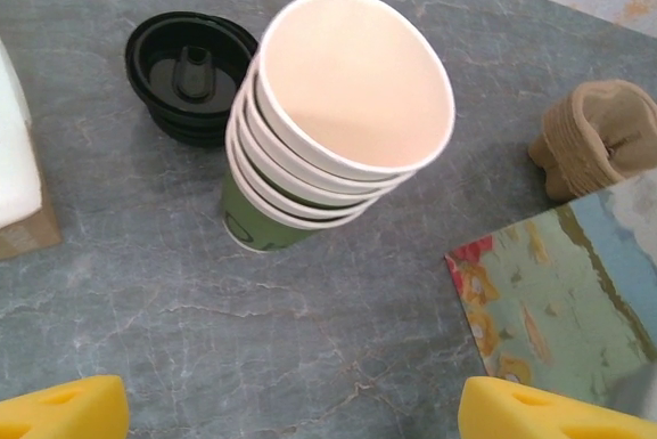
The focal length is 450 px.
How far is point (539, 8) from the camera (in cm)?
52.8
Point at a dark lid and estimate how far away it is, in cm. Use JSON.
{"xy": [187, 58], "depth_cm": 30.7}
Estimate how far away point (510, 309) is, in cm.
32.6
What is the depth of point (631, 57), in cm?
55.3
